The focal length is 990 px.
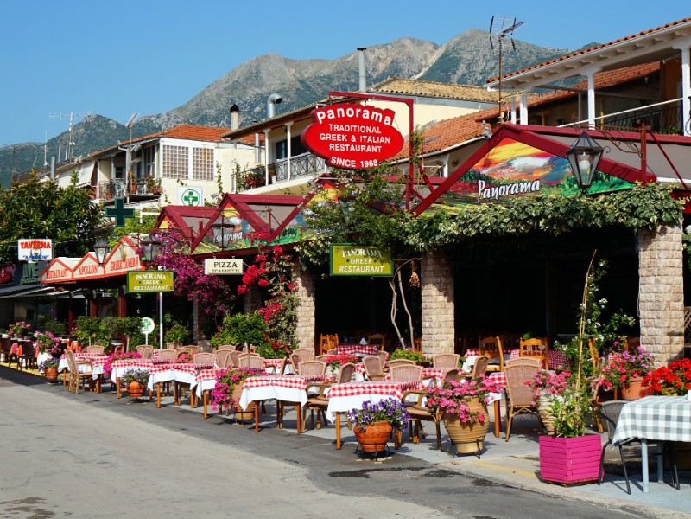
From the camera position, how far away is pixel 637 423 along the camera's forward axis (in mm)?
9898

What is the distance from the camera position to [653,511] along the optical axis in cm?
907

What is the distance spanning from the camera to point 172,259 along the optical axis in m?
26.8

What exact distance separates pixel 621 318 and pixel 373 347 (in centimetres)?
949

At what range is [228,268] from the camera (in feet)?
80.2

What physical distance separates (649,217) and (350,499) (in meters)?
6.83

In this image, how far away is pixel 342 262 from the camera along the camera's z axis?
19.5 metres

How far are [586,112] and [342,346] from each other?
1109cm

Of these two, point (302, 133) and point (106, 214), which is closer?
point (302, 133)

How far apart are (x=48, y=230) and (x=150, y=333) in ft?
68.8

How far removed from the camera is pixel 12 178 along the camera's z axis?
67125mm

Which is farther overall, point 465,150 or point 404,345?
point 465,150

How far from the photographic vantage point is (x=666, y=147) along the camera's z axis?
55.9 ft

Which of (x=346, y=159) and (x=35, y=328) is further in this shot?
(x=35, y=328)

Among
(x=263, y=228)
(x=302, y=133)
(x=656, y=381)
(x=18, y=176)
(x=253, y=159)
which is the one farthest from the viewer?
(x=18, y=176)

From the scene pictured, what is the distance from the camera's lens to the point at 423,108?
134 feet

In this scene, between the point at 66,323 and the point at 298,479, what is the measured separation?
28.8 metres

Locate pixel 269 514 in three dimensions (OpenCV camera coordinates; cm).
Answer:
(-70, 236, 922)

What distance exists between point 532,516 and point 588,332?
7.82m

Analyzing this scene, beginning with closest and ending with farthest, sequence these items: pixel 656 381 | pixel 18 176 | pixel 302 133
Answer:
pixel 656 381, pixel 302 133, pixel 18 176

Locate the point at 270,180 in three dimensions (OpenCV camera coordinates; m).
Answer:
(-3.16, -3.34, 42.03)

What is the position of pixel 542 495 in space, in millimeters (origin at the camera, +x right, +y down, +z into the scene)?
(1974, 2364, 9992)

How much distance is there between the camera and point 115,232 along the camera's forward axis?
145 ft
